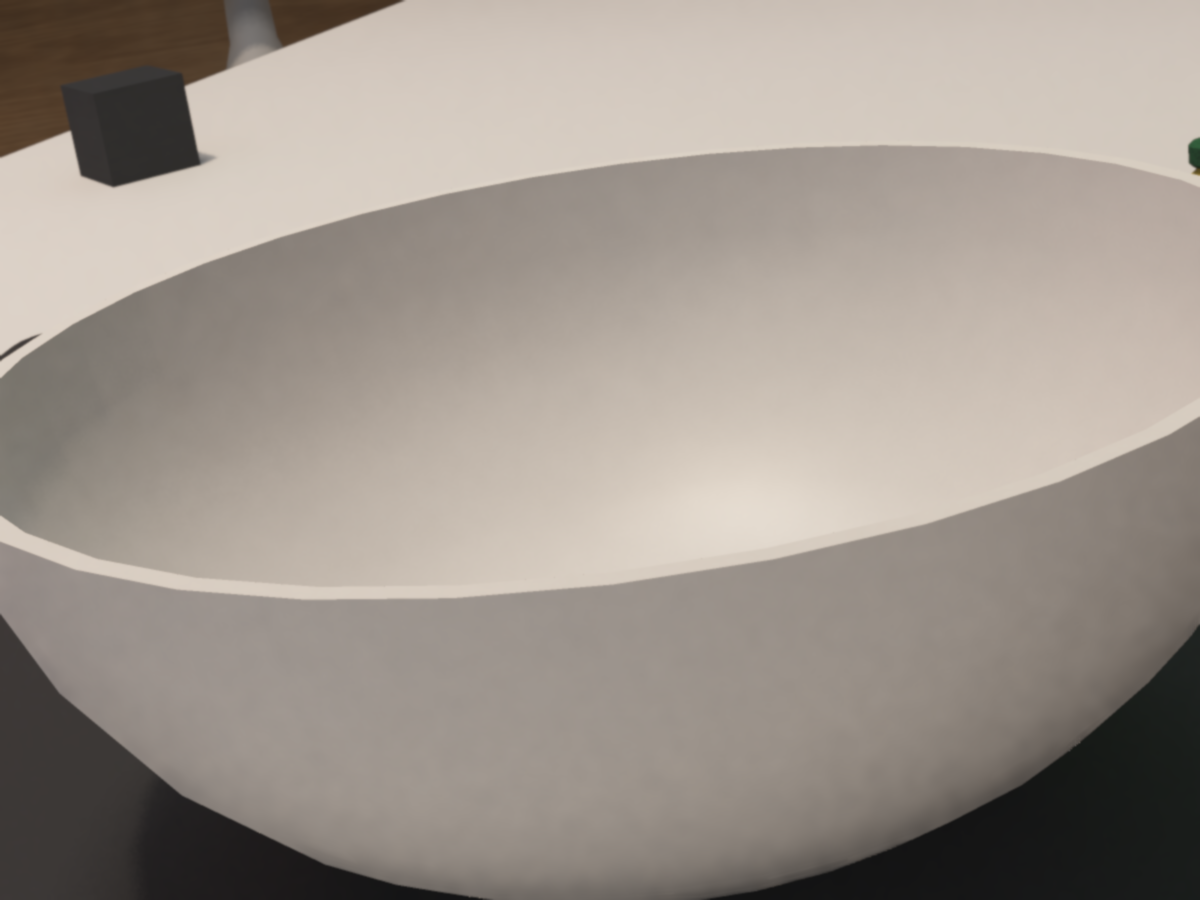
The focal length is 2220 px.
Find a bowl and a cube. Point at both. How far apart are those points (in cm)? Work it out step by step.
Bowl: at (615, 447), depth ≈ 38.4 cm
Cube: at (131, 125), depth ≈ 75.7 cm
Difference across the image ≈ 19.6 cm
Depth difference = 75.7 - 38.4 = 37.3 cm
Total distance = √(difference across the image² + depth difference²) = √(19.6² + 37.3²) = 42.1 cm
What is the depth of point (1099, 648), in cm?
24.4
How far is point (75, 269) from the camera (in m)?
0.656
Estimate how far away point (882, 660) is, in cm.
22.7
